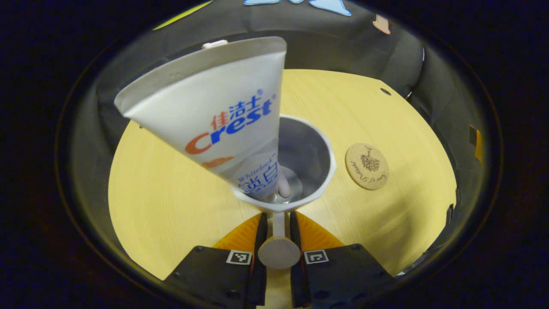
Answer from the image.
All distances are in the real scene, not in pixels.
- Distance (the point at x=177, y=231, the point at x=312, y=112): 38 cm.
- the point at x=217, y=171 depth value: 7 cm.
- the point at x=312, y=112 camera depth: 29 cm.
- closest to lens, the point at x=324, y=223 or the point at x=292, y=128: The point at x=292, y=128.
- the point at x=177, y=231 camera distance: 16 cm.
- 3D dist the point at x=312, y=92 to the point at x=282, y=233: 37 cm.
